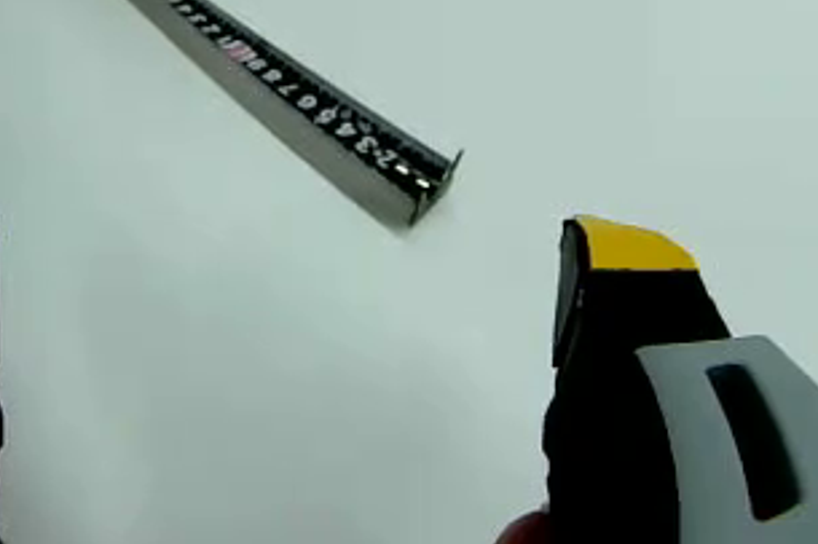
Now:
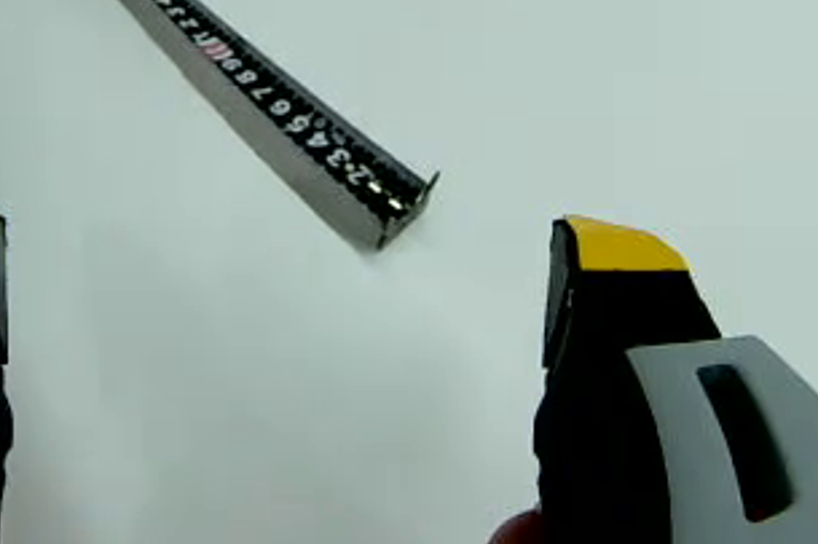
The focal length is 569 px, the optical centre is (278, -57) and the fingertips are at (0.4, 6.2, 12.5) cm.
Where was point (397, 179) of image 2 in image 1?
[423, 160]
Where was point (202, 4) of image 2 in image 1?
[221, 10]
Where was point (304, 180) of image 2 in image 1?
[335, 167]
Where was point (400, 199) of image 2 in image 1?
[428, 178]
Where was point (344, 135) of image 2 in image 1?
[370, 123]
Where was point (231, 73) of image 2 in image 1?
[258, 73]
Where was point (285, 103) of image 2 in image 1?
[311, 97]
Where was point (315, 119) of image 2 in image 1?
[341, 111]
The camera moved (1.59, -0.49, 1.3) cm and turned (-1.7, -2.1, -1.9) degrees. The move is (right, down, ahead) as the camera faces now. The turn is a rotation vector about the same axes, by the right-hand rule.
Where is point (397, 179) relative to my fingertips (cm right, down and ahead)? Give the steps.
Same point in image 1: (423, 160)
Lens distortion: significant, but it mostly cancels in the depth
Corrected for the turn = (423, 160) rotated by (1.7, 2.1, 1.9) degrees = (437, 148)
Disparity in x = 437 − 397 = 40 px
Pixels from centre = 437 − 278 = 159 px
Depth = (focal length × move right − pixels from centre × move ahead) ÷ disparity = (569 × 1.59 − 159 × 1.3) ÷ 40 = (904.71 − 206.7) ÷ 40 = 698.01 ÷ 40 = 17.5 cm
Right of the camera ≈ 3.9 cm
Down from the camera ≈ 7.8 cm
From the fingertips = (right, down, depth) − fingertips = (3.9, 7.8, 17.5) − (0.4, 6.2, 12.5) = (3.5, 1.6, 5.0) cm
If I closed now, would that point be between the fingertips? no
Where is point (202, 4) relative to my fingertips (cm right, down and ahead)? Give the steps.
Same point in image 1: (221, 10)
Lens distortion: small
Corrected for the turn = (221, 10) rotated by (1.7, 2.1, 1.9) degrees = (240, -9)
Disparity in x = 240 − 202 = 38 px
Pixels from centre = 240 − 278 = -38 px
Depth = (focal length × move right − pixels from centre × move ahead) ÷ disparity = (569 × 1.59 − (-38) × 1.3) ÷ 38 = (904.71 − (-49.4)) ÷ 38 = 954.11 ÷ 38 = 25.1 cm
Right of the camera = (x − centre x) × depth ÷ focal length = (202 − 278) × 25.1 ÷ 569 = -3.4 cm
Down from the camera = (y − centre y) × depth ÷ focal length = (4 − (-57)) × 25.1 ÷ 569 = 2.7 cm
From the fingertips = (right, down, depth) − fingertips = (-3.4, 2.7, 25.1) − (0.4, 6.2, 12.5) = (-3.8, -3.5, 12.6) cm
If I closed now, would that point be between the fingertips? no
